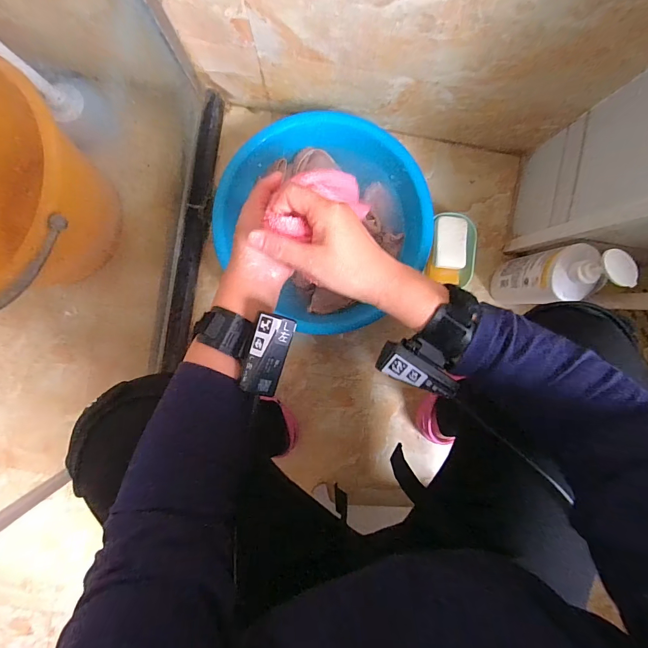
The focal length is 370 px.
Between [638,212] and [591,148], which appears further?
[591,148]

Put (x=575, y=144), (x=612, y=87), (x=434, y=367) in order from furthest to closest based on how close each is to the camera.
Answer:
(x=575, y=144) > (x=612, y=87) > (x=434, y=367)

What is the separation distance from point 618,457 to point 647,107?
0.477 meters

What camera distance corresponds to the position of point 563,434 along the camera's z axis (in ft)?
0.974

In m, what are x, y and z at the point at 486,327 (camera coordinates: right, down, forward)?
(0.126, 0.002, 0.291)

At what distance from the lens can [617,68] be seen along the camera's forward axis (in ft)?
1.627

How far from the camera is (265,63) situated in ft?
1.952

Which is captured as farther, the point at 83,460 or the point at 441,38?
the point at 441,38

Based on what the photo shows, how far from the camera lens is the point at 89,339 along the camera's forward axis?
758 mm

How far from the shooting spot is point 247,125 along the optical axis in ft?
2.515

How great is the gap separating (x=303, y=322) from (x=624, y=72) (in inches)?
23.61

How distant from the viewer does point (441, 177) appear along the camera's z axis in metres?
0.773

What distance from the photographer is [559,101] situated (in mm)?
587

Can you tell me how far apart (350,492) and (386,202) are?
1.955 ft

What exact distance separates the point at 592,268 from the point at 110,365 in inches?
34.16

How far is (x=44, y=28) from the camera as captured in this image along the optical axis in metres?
0.579

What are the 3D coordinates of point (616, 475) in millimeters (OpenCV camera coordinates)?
(203, 105, 264)

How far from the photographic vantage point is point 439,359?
321 mm

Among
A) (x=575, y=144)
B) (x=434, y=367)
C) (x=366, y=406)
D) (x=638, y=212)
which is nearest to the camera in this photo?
(x=434, y=367)

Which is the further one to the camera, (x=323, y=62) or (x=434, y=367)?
(x=323, y=62)

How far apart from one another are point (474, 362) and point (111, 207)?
2.230ft

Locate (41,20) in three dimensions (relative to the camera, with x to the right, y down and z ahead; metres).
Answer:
(-0.445, -0.478, 0.567)

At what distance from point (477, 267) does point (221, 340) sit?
63.3 cm
